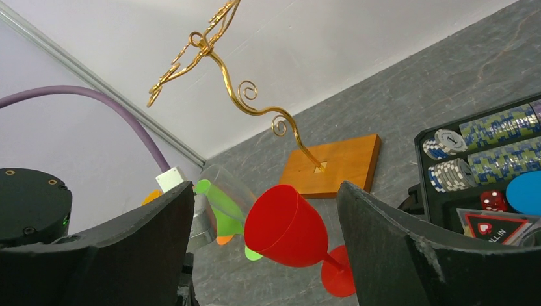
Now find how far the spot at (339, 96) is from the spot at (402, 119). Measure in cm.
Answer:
21.7
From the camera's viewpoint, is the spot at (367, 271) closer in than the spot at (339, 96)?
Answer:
yes
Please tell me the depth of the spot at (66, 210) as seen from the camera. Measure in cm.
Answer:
16.3
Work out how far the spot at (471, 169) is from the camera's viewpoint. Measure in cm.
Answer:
30.3
